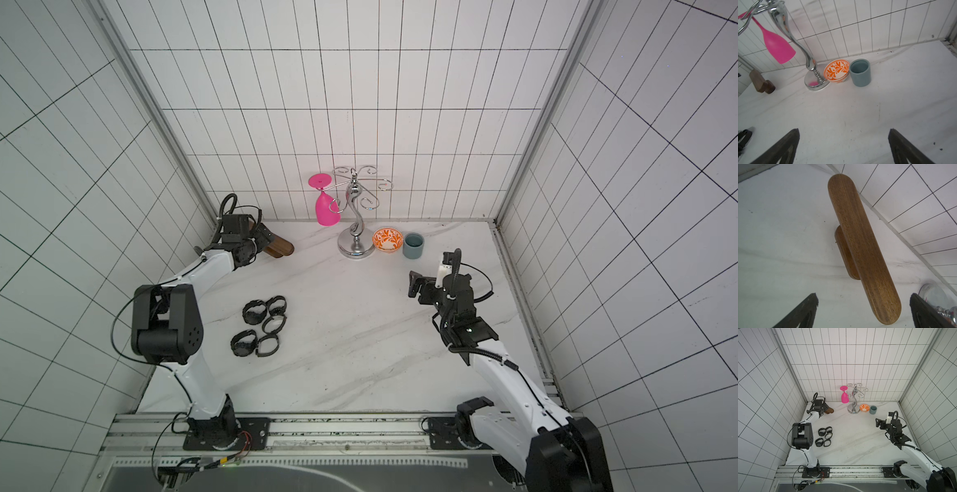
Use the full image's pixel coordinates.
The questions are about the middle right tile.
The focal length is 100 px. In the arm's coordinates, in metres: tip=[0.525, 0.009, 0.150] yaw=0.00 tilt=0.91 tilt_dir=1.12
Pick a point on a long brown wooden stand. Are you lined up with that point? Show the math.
Long brown wooden stand: at (857, 232)
Going straight down, the gripper lands at: (832, 287)
Error right in the image ≈ 0.014 m
Error up in the image ≈ 0.086 m
Image right, in the arm's axes = (cos(yaw), sin(yaw)) = (cos(0.00), sin(0.00)) = (1.000, 0.000)
Image up, in the arm's axes = (-sin(yaw), cos(yaw)) = (0.000, 1.000)
Move = error right × image right + error up × image up = 0.014 × (1.000, 0.000) + 0.086 × (0.000, 1.000) = (0.014, 0.086) m
Target = tip + move = (0.525, 0.009) + (0.014, 0.086) = (0.539, 0.095) m
Length of the move = √(0.014² + 0.086²) = 0.087 m
Lined up (within 0.02 m)? 0.087 ≥ 0.02, so no
